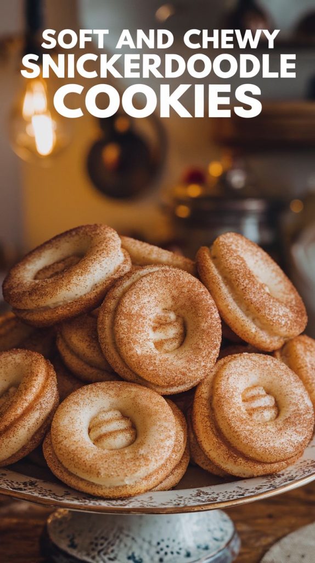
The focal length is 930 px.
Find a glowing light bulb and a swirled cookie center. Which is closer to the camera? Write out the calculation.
Glowing light bulb: pixel (37, 123), depth ~ 114.7 cm
Swirled cookie center: pixel (112, 430), depth ~ 49.4 cm
Depths: 49.4 < 114.7
Closer: swirled cookie center
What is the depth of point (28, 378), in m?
0.506
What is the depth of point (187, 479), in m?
0.506
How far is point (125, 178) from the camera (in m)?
1.591
